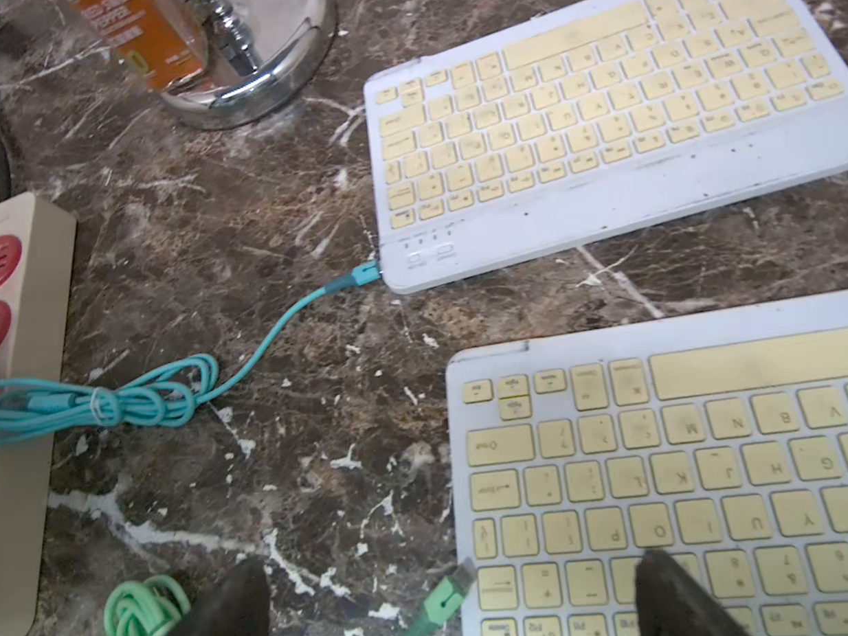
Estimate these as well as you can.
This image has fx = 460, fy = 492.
Estimate the sideways and vertical offset of the keyboard at (662, 101) from the gripper's line of sight. Report lengths in m. Answer: Right by 0.109 metres, up by 0.073 metres.
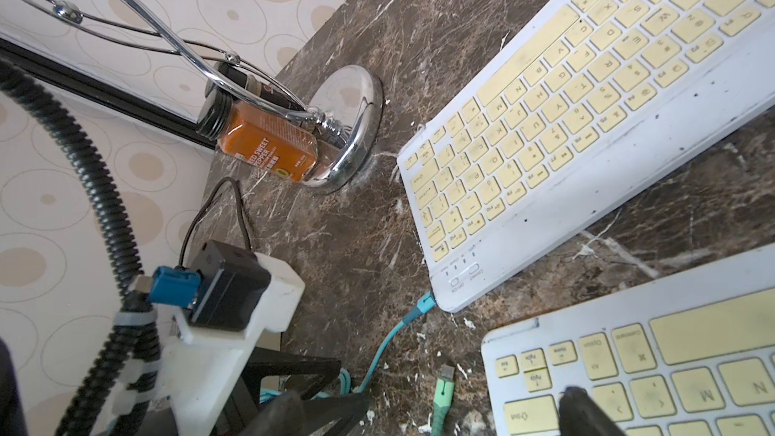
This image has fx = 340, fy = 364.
Estimate the sideways and vertical offset of the orange bottle from the gripper's line of sight. Report lengths in m. Answer: Left by 0.172 metres, up by 0.002 metres.
